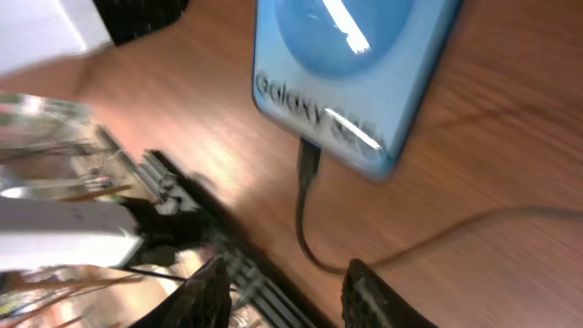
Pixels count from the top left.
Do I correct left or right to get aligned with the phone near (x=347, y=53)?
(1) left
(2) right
(2)
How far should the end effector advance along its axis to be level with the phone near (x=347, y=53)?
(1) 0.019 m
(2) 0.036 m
(2)
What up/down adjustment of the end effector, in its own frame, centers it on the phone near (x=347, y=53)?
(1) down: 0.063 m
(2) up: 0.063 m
(2)
